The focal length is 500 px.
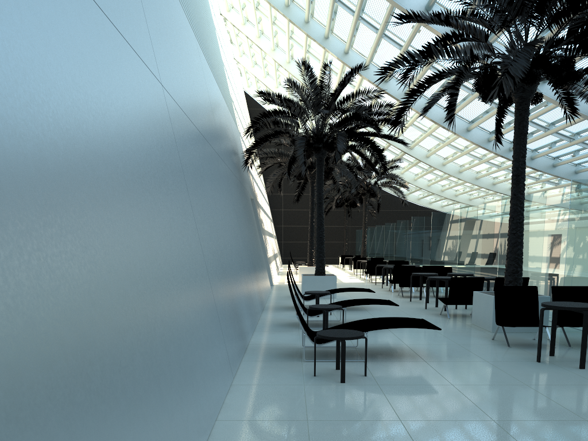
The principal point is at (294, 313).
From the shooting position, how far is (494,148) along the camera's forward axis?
20190 mm

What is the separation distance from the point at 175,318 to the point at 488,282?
958 centimetres

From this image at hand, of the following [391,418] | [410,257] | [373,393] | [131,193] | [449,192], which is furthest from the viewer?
[449,192]

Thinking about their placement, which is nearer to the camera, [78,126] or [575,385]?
[78,126]

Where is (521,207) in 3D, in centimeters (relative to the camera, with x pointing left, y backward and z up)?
(-411, -905, 193)

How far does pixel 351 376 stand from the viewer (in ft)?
19.2

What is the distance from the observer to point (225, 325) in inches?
237

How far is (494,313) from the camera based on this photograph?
8.82 metres

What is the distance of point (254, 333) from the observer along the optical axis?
28.5 feet

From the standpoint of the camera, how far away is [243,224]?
38.3 ft

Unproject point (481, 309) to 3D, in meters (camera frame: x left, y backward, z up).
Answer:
(-3.50, -9.34, 0.08)

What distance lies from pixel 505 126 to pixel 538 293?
35.6 feet

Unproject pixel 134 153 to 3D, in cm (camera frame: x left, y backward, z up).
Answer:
(116, -366, 117)

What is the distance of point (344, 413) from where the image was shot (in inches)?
181

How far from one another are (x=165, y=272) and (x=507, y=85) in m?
6.13

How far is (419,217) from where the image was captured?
64.9ft

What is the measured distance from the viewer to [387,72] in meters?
8.74

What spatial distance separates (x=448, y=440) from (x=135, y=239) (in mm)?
2788

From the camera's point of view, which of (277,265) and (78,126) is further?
(277,265)

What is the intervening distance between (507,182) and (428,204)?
1211cm

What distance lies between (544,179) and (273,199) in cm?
2078

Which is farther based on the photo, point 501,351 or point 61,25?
point 501,351

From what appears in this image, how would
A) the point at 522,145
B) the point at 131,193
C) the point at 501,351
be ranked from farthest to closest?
the point at 522,145 > the point at 501,351 > the point at 131,193
